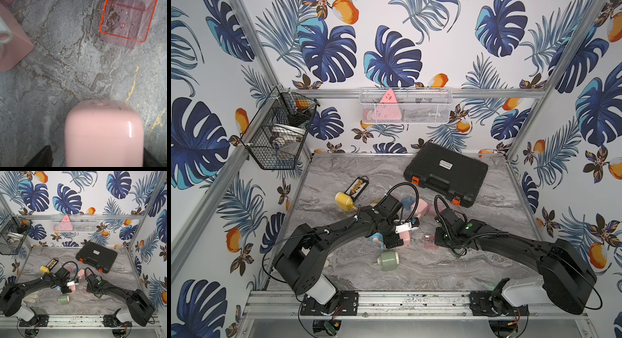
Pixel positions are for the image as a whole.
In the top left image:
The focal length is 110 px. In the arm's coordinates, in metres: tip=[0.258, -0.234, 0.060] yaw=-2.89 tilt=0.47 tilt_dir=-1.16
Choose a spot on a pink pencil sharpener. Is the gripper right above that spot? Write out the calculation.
Pink pencil sharpener: pixel (103, 143)
Where the gripper would land: (94, 151)
Error right in the image ≈ 0.008 m
Error up in the image ≈ 0.021 m
Image right, in the arm's axes = (cos(yaw), sin(yaw)) = (cos(-2.89), sin(-2.89)) = (-0.969, -0.249)
Image up, in the arm's axes = (-sin(yaw), cos(yaw)) = (0.249, -0.969)
Move = error right × image right + error up × image up = 0.008 × (-0.969, -0.249) + 0.021 × (0.249, -0.969) = (-0.003, -0.022) m
New position = tip + move = (0.258, -0.234) + (-0.003, -0.022) = (0.255, -0.256) m
Length of the move = √((-0.003)² + (-0.022)²) = 0.022 m
Lined up (within 0.02 m)? 0.022 ≥ 0.02, so no
